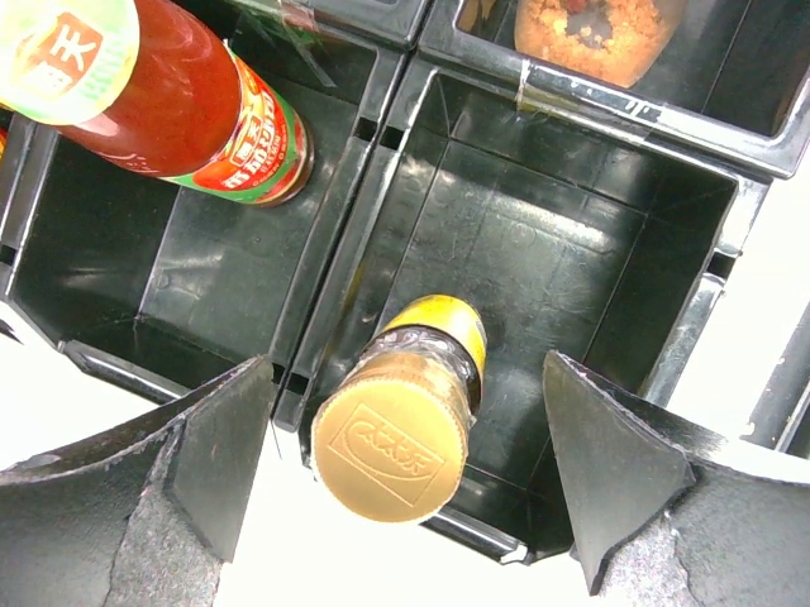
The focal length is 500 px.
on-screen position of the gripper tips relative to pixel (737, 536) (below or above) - Above.
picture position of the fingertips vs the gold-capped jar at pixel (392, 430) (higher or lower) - Higher.
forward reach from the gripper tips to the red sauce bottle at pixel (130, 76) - 1.6 inches.
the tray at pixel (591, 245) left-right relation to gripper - Right.
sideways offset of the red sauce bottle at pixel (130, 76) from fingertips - 2.7 inches to the left.
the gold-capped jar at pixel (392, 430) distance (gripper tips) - 2.3 inches.
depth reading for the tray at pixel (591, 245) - 9.1 inches.
